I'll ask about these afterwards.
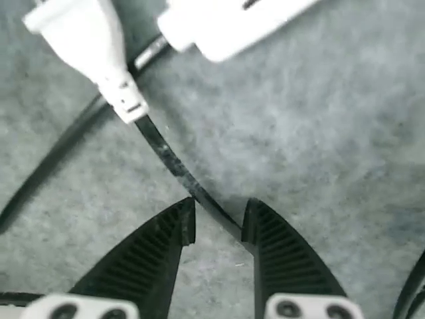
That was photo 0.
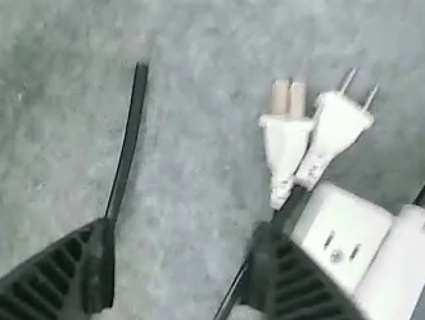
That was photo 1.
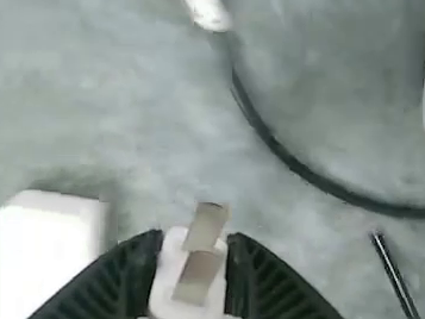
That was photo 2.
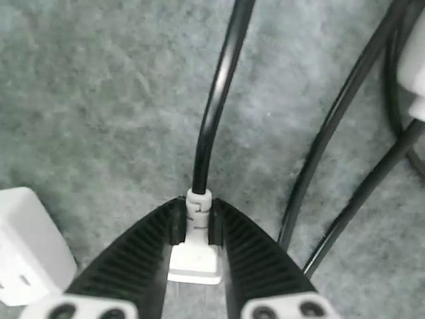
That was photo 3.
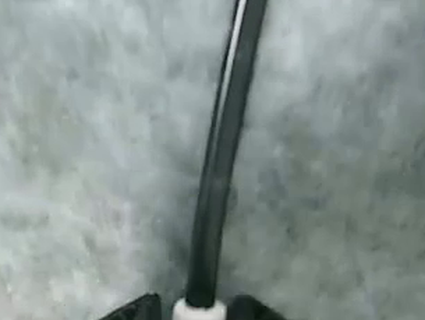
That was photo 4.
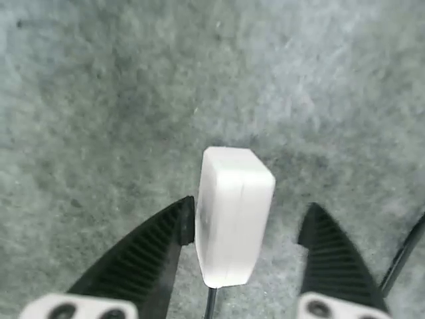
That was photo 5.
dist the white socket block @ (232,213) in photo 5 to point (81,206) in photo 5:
8.2 centimetres
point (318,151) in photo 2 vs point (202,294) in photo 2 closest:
Point (202,294) in photo 2
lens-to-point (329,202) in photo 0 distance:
13.3 centimetres
